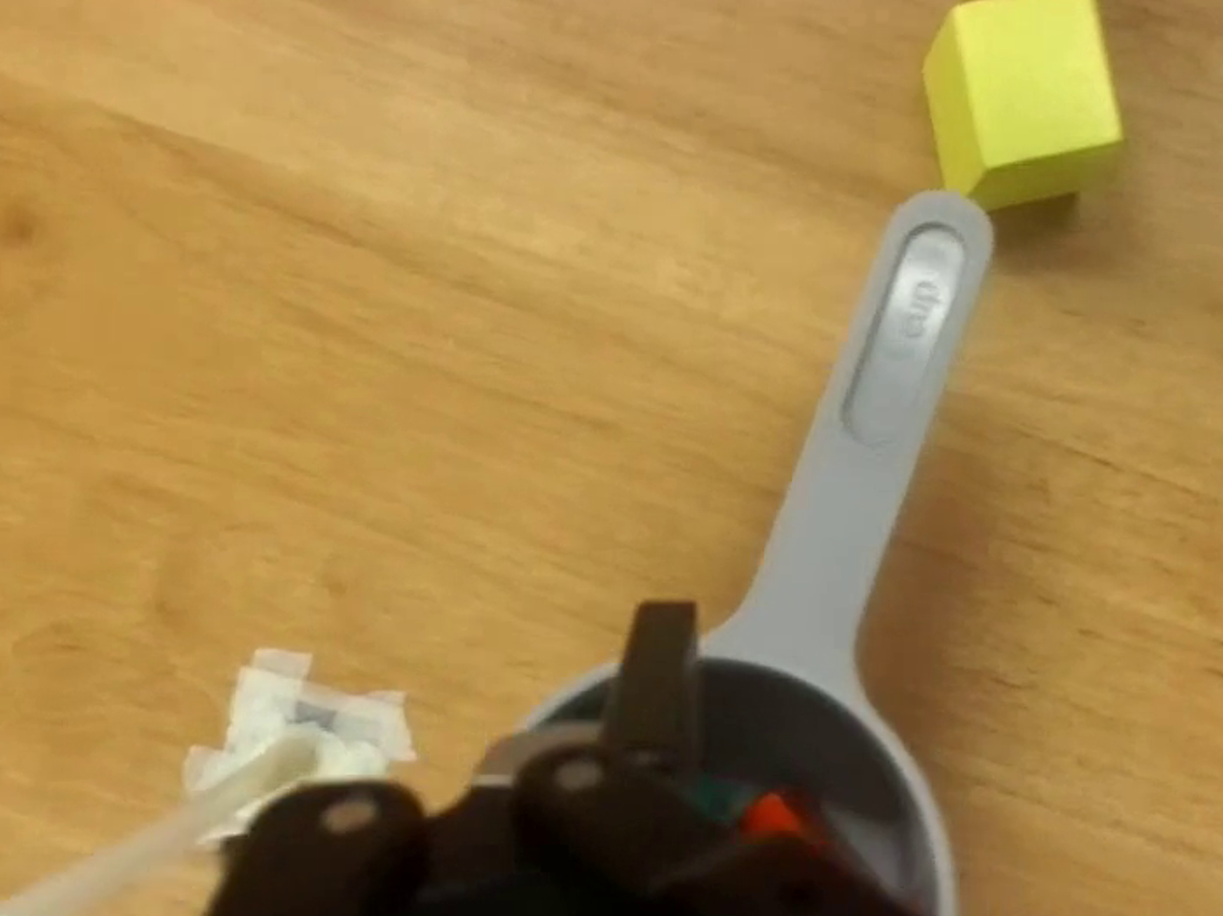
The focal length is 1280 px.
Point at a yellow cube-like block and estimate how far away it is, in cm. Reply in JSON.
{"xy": [1028, 135], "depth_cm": 24.8}
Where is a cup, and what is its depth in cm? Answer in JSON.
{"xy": [796, 733], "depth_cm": 23.4}
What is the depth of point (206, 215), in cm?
29.0
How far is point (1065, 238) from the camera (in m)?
0.28
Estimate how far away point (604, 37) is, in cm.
28.7
